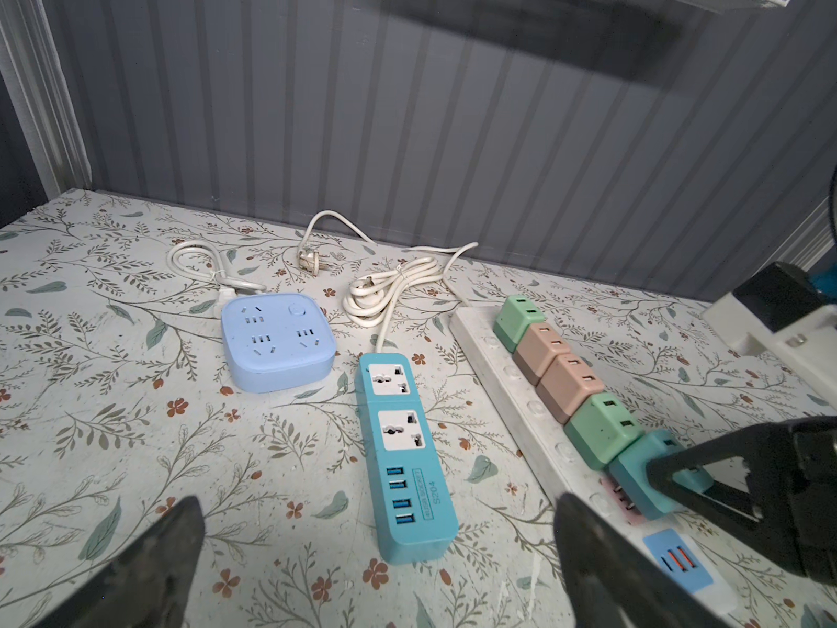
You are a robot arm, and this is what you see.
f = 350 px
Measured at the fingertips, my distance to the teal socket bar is 7.1 in.
